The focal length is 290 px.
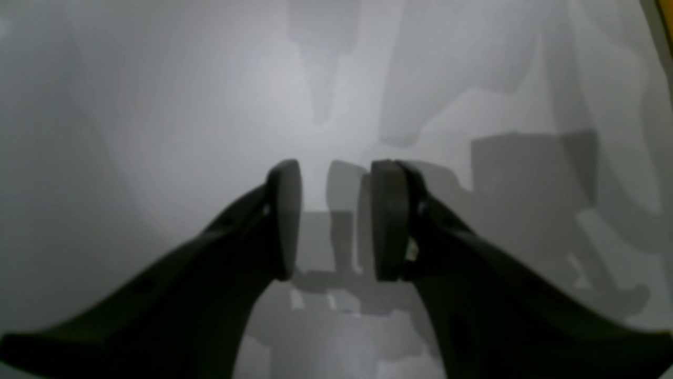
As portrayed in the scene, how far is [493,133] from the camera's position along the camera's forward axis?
0.111m

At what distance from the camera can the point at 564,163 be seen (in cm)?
10.8

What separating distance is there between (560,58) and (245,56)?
0.409 feet

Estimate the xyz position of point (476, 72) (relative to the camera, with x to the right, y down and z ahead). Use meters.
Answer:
(0.051, -0.045, 0.108)

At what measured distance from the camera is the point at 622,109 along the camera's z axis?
10.0 cm

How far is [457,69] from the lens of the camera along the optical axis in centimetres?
10.9

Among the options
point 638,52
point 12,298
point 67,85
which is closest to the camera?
point 638,52

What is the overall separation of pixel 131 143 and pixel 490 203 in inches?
7.30

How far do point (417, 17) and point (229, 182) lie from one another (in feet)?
0.371

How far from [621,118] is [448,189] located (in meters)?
0.064

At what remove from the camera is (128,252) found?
0.181m

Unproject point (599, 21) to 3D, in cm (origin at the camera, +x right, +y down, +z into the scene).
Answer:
(8.8, -5.9, 9.6)

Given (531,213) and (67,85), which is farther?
(67,85)

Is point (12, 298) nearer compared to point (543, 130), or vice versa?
point (543, 130)

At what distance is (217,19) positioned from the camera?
4.98 inches

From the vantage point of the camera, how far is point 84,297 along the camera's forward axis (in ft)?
0.670

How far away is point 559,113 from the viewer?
105mm

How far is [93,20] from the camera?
0.143 m

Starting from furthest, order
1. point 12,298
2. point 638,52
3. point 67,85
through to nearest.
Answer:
point 12,298 > point 67,85 > point 638,52

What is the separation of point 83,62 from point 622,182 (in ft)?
0.842

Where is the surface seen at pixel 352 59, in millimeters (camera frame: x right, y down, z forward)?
(4, -55, 117)

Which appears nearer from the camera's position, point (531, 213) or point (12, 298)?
point (531, 213)

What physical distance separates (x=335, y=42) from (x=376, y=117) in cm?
3.5
